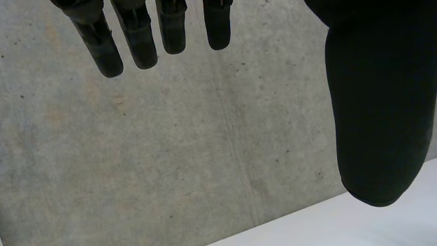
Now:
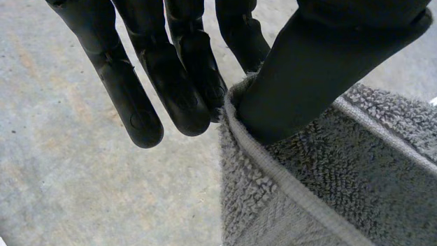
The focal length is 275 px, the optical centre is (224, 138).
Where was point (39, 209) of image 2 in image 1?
[27, 175]
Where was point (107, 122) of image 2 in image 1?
[111, 108]
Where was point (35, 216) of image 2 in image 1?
[21, 181]
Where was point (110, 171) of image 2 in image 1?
[102, 155]
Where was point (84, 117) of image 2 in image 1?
[91, 98]
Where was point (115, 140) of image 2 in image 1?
[114, 126]
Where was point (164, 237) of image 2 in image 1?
[138, 230]
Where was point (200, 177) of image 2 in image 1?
[186, 181]
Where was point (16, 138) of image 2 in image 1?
[23, 103]
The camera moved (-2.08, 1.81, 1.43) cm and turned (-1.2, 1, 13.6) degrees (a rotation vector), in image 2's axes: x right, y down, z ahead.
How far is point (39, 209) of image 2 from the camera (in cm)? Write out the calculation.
In image 1: (27, 175)
Lens distortion: small
Without the rotation = (27, 175) rotated by (1.2, -1, -13.6) degrees = (34, 216)
Parallax in y = 216 - 209 = 7 px, too small to triangulate
Estimated depth: about 59.1 cm
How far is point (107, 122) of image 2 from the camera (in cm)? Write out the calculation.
In image 1: (111, 108)
Lens distortion: small
Without the rotation = (111, 108) rotated by (1.2, -1, -13.6) degrees = (101, 130)
Parallax in y = 130 - 122 = 8 px, too small to triangulate
Estimated depth: about 62.8 cm
